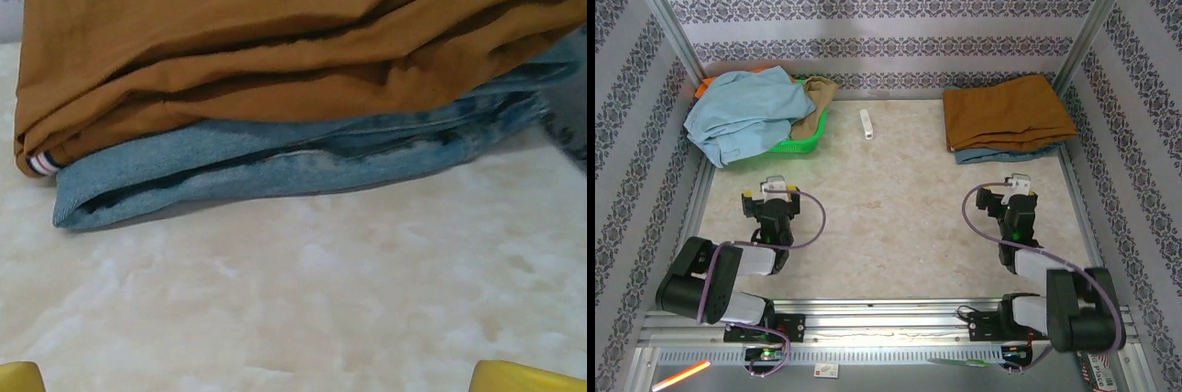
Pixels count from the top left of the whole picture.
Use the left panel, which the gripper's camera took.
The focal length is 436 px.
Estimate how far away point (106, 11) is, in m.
0.326
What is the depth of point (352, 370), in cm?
19.2
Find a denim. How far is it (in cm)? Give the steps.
Location: (300, 160)
Edges: (55, 208), (541, 98)
Span in the image = sqrt((541 - 55)**2 + (208 - 98)**2) = 498 px
True span ~ 32.3 cm
Distance from the camera = focal length * true span / span in the image = 436 * 32.3 / 498 = 28.3 cm
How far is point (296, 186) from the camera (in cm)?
26.8
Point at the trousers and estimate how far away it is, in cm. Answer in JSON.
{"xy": [278, 40], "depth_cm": 25.2}
